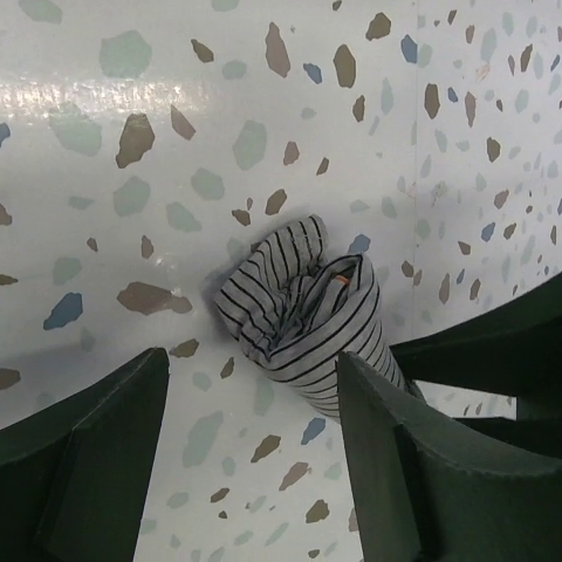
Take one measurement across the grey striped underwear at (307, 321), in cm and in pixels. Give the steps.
Real size ≈ 6.0 cm
Edges: (241, 346), (379, 296)
Size in the image = sqrt((379 - 241)^2 + (346 - 296)^2) = 147 px
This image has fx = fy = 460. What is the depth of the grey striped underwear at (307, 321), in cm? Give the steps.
Distance = focal length * real size / size in the image = 460 * 6.0 / 147 = 18.8 cm
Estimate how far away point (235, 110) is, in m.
0.18
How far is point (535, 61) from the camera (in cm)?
31.9
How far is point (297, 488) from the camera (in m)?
0.25
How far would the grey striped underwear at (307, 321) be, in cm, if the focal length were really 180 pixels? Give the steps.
Distance = focal length * real size / size in the image = 180 * 6.0 / 147 = 7.3 cm
